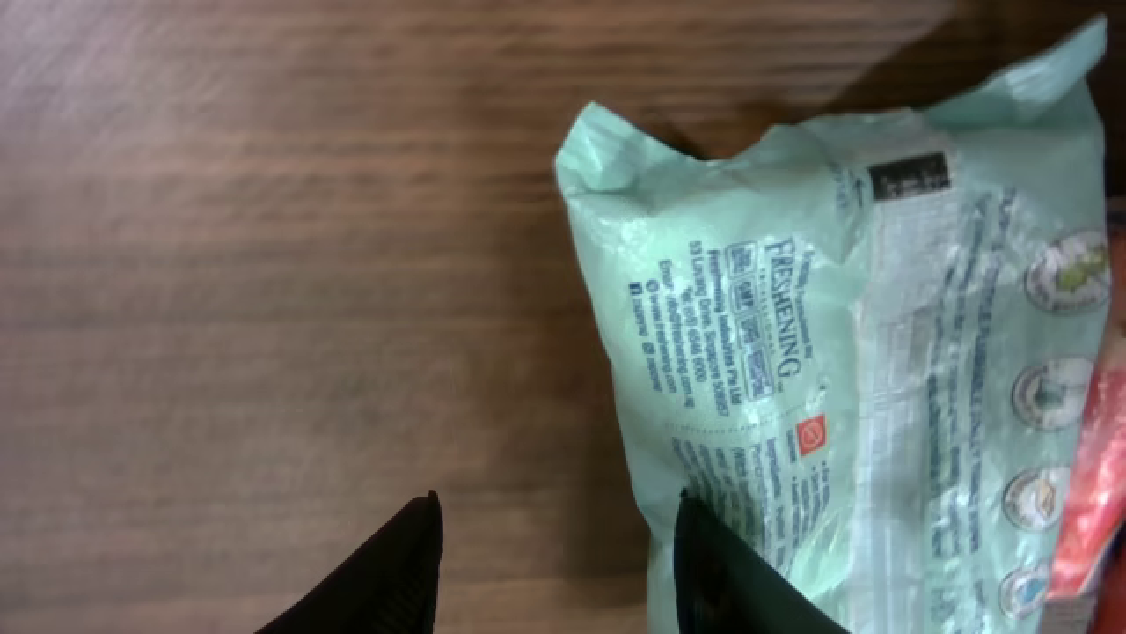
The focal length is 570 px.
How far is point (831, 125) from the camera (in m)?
0.09
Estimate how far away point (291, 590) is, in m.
0.12
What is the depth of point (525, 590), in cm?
13.0
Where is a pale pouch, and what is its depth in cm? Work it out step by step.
Position in the image: (878, 335)
Opposite edges: (616, 401), (1105, 320)
Size in pixels = √((1105 − 616)² + (401 − 320)²) = 496 px
Real size ≈ 7.6 cm
Depth = focal length × real size ÷ size in pixels = 570 × 7.6 ÷ 496 = 8.7 cm
